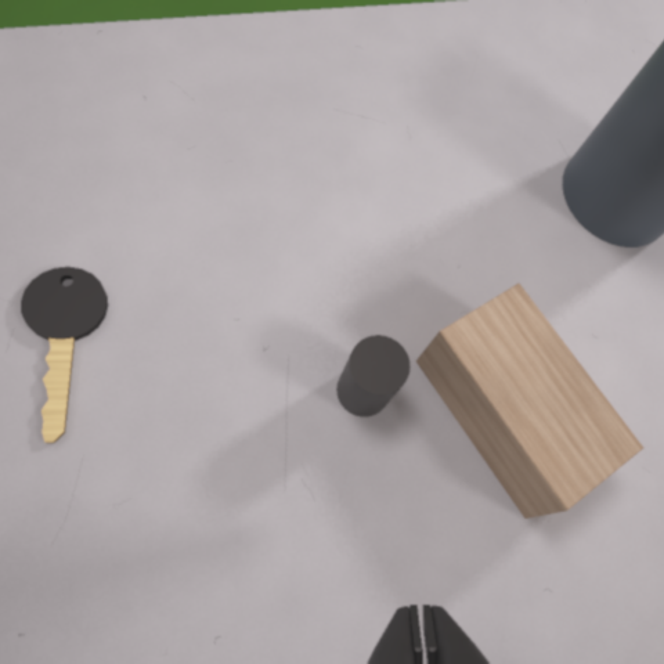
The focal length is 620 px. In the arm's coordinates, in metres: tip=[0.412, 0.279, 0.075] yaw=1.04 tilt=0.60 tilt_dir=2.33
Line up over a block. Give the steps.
Block: at (527, 404)
Going straight down, the gripper lands at: (383, 605)
Offset right in the picture ≈ 0.039 m
Offset up in the picture ≈ 0.056 m
Picture right, in the arm's axes = (cos(yaw), sin(yaw)) = (cos(1.04), sin(1.04)) = (0.506, 0.862)
Picture up, in the arm's axes = (-sin(yaw), cos(yaw)) = (-0.862, 0.506)
Move = offset right × picture right + offset up × picture up = 0.039 × (0.506, 0.862) + 0.056 × (-0.862, 0.506) = (-0.029, 0.062) m
Target = tip + move = (0.412, 0.279) + (-0.029, 0.062) = (0.383, 0.341) m
Length of the move = √((-0.029)² + 0.062²) = 0.068 m
Lined up before the move (within 0.02 m)? 0.068 ≥ 0.02, so no
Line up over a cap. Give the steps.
Cap: at (372, 375)
Going straight down, the gripper lands at: (383, 605)
Offset right in the picture ≈ -0.008 m
Offset up in the picture ≈ 0.064 m
Picture right, in the arm's axes = (cos(yaw), sin(yaw)) = (cos(1.04), sin(1.04)) = (0.506, 0.862)
Picture up, in the arm's axes = (-sin(yaw), cos(yaw)) = (-0.862, 0.506)
Move = offset right × picture right + offset up × picture up = -0.008 × (0.506, 0.862) + 0.064 × (-0.862, 0.506) = (-0.059, 0.025) m
Target = tip + move = (0.412, 0.279) + (-0.059, 0.025) = (0.353, 0.304) m
Length of the move = √((-0.059)² + 0.025²) = 0.064 m
Lined up before the move (within 0.02 m)? 0.064 ≥ 0.02, so no
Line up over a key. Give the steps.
Key: at (62, 328)
Going straight down, the gripper lands at: (383, 605)
Offset right in the picture ≈ -0.102 m
Offset up in the picture ≈ 0.084 m
Picture right, in the arm's axes = (cos(yaw), sin(yaw)) = (cos(1.04), sin(1.04)) = (0.506, 0.862)
Picture up, in the arm's axes = (-sin(yaw), cos(yaw)) = (-0.862, 0.506)
Move = offset right × picture right + offset up × picture up = -0.102 × (0.506, 0.862) + 0.084 × (-0.862, 0.506) = (-0.124, -0.045) m
Target = tip + move = (0.412, 0.279) + (-0.124, -0.045) = (0.288, 0.234) m
Length of the move = √((-0.124)² + (-0.045)²) = 0.132 m
Lined up before the move (within 0.02 m)? 0.132 ≥ 0.02, so no
